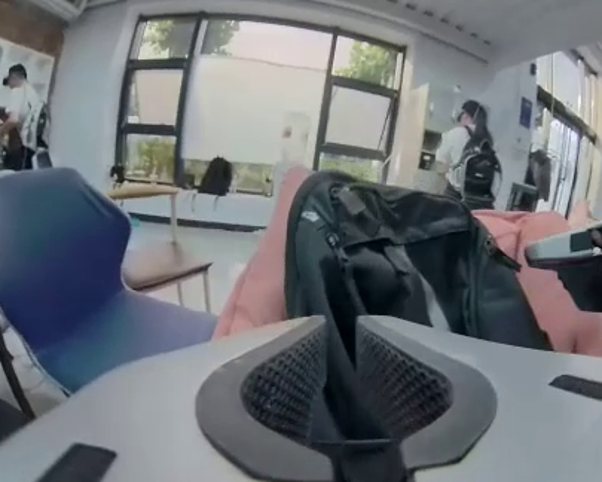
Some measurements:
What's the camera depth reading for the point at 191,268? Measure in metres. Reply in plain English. It's 0.93 metres away.
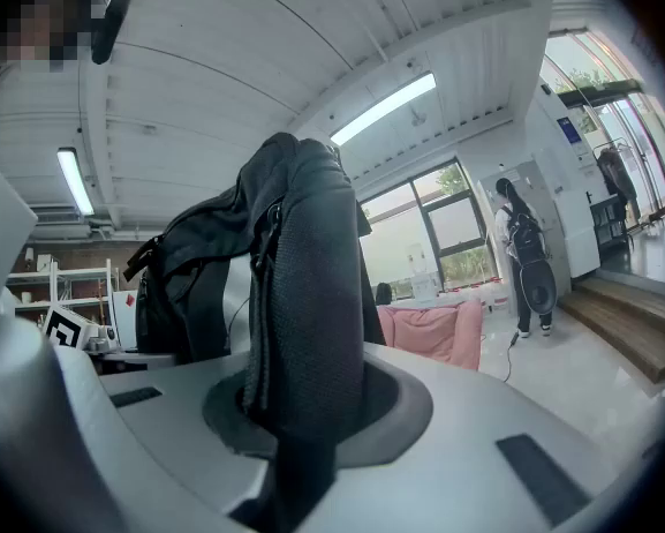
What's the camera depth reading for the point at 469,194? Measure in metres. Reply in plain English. It's 2.43 metres away.
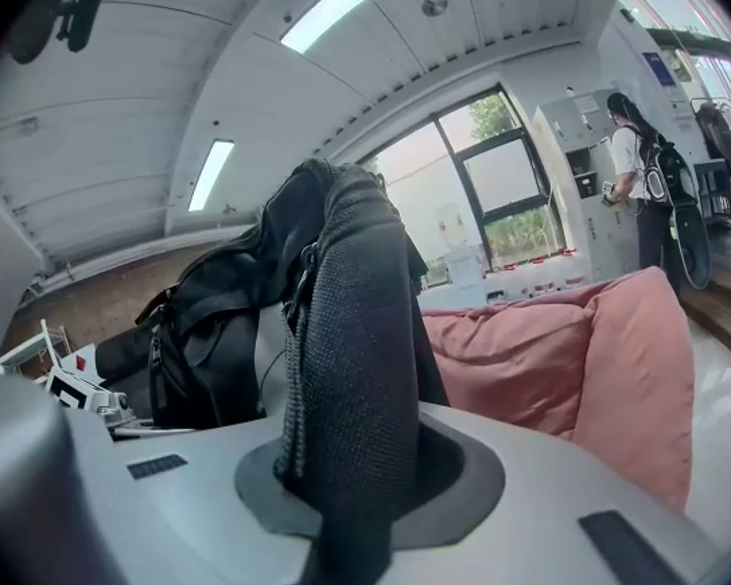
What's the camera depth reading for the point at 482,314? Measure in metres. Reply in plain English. It's 0.37 metres away.
